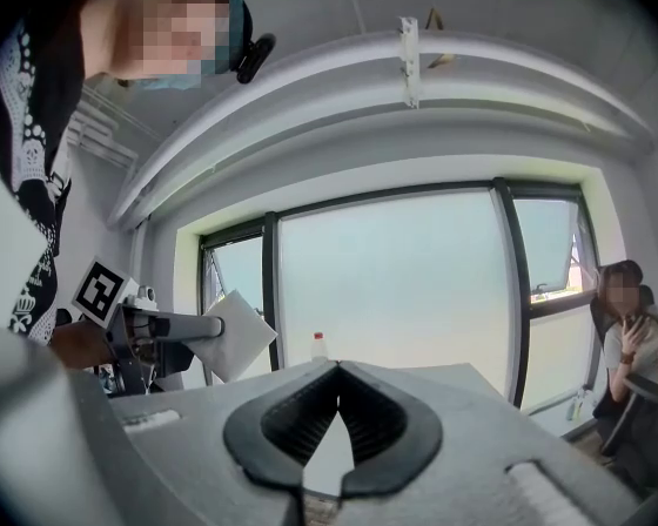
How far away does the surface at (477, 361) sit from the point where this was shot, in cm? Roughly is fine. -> 82 cm
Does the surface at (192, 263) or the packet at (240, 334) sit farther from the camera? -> the surface at (192, 263)
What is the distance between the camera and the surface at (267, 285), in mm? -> 1247 mm
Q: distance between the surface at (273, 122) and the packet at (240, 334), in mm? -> 973 mm
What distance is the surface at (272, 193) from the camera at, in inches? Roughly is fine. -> 42 in
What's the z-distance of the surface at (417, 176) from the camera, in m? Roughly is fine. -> 0.94 m
